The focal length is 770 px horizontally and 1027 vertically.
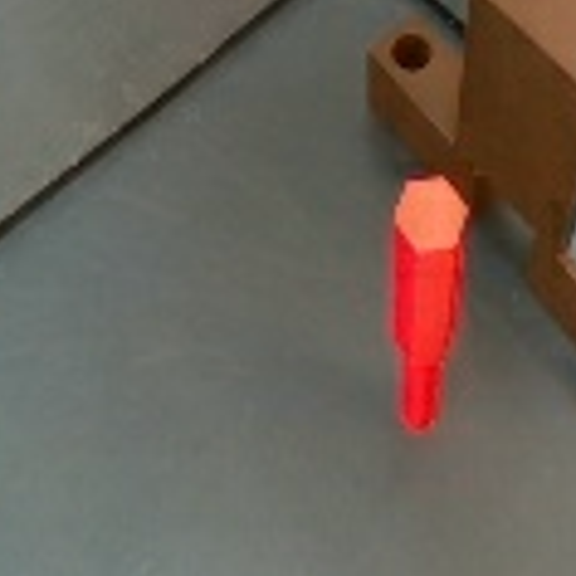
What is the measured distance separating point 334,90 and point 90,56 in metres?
0.12

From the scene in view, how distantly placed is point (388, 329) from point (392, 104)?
0.277ft

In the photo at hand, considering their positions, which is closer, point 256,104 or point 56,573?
point 56,573

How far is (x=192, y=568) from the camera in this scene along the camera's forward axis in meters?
0.30

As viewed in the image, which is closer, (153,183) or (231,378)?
(231,378)

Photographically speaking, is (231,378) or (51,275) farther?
(51,275)

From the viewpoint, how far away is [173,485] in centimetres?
31.0

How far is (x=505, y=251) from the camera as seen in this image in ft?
1.11

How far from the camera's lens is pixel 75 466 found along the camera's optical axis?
318mm

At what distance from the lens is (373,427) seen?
0.31 m

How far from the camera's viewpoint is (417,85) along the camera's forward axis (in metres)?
0.34

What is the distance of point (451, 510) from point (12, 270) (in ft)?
0.69

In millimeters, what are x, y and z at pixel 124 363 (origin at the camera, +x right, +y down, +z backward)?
(-68, 23, -335)

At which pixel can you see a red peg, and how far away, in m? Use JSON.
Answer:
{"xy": [427, 300], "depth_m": 0.239}

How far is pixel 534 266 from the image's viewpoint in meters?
0.32

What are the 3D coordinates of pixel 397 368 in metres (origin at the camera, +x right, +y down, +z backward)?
(0.046, 0.025, -0.320)

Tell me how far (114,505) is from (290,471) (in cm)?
6.8

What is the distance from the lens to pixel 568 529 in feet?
0.94
